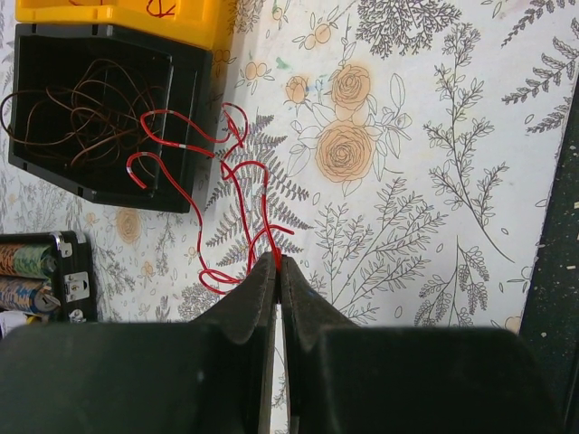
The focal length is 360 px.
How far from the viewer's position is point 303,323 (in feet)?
0.253

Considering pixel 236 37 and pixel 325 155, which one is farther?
pixel 236 37

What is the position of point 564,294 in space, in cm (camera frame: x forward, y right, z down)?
(18.6, 14.9, 3.9)

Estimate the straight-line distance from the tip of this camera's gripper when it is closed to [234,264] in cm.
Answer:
14.2

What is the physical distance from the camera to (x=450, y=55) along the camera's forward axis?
0.636 ft

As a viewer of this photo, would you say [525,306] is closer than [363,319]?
Yes

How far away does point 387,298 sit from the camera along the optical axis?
22.1 cm

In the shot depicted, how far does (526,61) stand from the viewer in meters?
0.176

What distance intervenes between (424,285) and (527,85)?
0.386 ft

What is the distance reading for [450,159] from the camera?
7.75 inches

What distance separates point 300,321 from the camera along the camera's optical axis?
0.258ft

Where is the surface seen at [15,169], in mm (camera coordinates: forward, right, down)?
(486, -370, -70)

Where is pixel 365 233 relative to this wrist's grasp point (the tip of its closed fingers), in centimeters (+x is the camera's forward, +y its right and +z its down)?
(7.7, 5.4, -0.9)

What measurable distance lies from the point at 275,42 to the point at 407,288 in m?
0.191

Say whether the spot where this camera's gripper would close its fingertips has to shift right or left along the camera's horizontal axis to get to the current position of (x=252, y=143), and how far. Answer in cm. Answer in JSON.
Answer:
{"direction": "left", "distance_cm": 2.1}

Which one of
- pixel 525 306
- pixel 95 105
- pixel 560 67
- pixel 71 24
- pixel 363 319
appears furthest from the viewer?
pixel 95 105

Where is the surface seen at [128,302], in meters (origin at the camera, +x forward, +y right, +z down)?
(0.365, -0.160, 0.085)

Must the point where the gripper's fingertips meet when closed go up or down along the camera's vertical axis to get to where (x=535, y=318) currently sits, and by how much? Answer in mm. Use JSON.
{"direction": "down", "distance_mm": 36}

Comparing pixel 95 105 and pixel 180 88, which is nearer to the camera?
pixel 180 88

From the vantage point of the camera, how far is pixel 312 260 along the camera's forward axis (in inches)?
9.74

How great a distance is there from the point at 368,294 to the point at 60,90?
0.321m

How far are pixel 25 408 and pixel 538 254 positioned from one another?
22.9 cm

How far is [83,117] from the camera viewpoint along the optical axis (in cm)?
30.3

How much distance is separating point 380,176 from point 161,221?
20.7 cm

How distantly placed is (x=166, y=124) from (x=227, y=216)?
0.273ft

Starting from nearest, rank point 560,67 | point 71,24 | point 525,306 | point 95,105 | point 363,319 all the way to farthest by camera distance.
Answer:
point 560,67, point 525,306, point 363,319, point 71,24, point 95,105

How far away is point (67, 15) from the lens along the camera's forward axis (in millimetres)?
250
